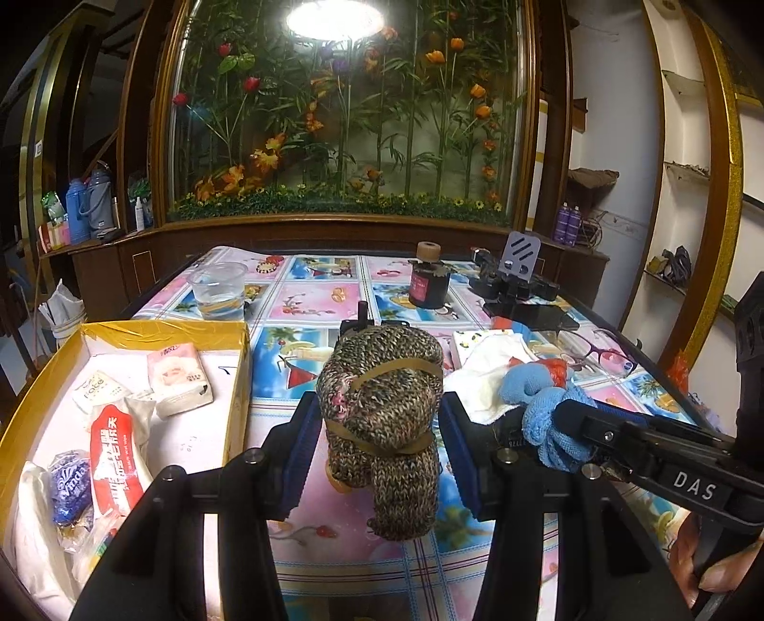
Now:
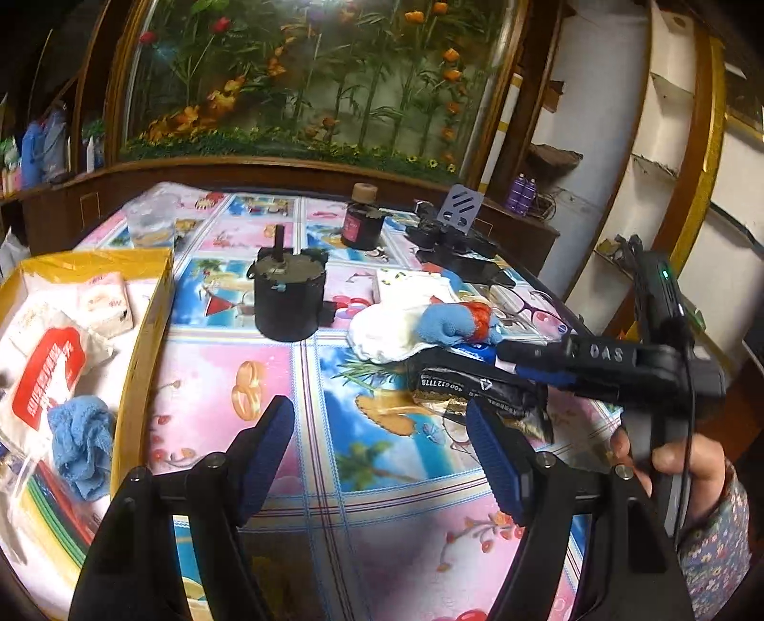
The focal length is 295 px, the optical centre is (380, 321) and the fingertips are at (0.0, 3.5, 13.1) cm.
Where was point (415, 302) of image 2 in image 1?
[494, 363]
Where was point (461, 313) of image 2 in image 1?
[540, 372]
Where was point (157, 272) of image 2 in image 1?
[233, 344]
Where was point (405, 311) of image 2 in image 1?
[487, 375]
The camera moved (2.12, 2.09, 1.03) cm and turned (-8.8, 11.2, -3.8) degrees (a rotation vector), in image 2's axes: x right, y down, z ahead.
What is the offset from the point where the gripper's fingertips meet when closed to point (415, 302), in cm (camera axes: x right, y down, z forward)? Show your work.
Match in image 1: (494, 363)
Lens distortion: too large to triangulate
Estimated depth ≈ 28.1 cm
Right of the camera = (x − centre x) × depth / focal length = (415 − 380) × 28.1 / 295 = 3.3 cm
Down from the camera = (y − centre y) × depth / focal length = (302 − 321) × 28.1 / 295 = -1.8 cm
Offset = (right, down, depth) − fingertips = (3.3, -1.8, 28.1) − (0.0, 3.5, 13.1) = (3.3, -5.3, 15.0) cm
Between the fingers? no
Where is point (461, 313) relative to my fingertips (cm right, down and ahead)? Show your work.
Match in image 1: (540, 372)
Lens distortion: too large to triangulate
Estimated depth ≈ 22.9 cm
Right of the camera ≈ 6.5 cm
Down from the camera ≈ -0.7 cm
Offset = (right, down, depth) − fingertips = (6.5, -0.7, 22.9) − (0.0, 3.5, 13.1) = (6.5, -4.2, 9.8) cm
Between the fingers? no
